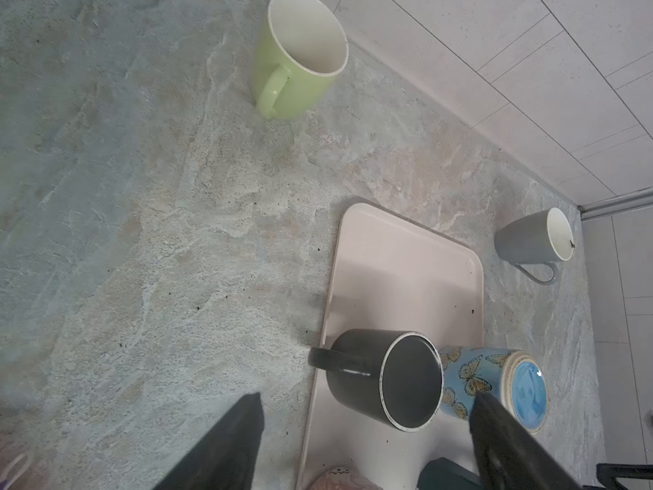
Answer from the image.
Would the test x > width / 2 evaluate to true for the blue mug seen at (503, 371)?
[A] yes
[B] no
[A] yes
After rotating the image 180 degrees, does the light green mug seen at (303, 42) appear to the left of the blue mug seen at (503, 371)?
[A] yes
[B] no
[B] no
